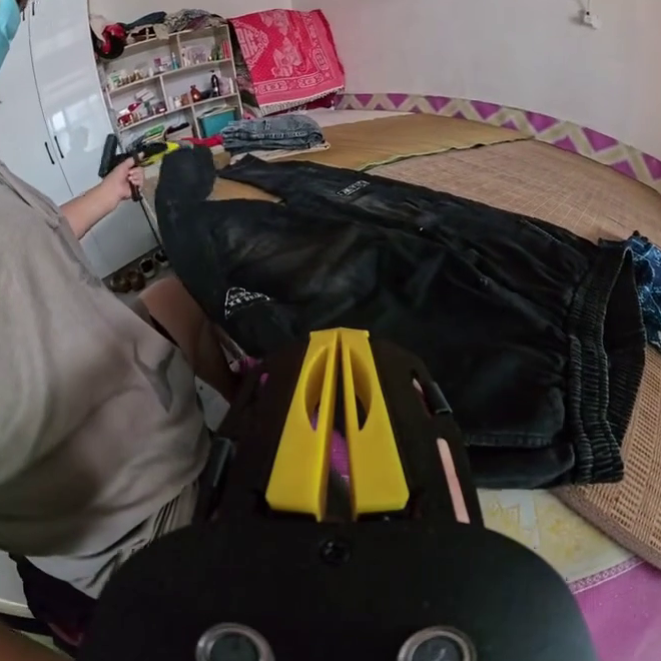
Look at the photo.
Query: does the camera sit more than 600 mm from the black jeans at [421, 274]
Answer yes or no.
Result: no
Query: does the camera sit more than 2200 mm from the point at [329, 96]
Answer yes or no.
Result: yes
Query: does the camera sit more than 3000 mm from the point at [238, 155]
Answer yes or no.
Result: no
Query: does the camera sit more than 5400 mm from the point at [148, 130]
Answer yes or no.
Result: no
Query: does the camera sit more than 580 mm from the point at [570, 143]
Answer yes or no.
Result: yes
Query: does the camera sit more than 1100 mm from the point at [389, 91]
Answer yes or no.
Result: yes
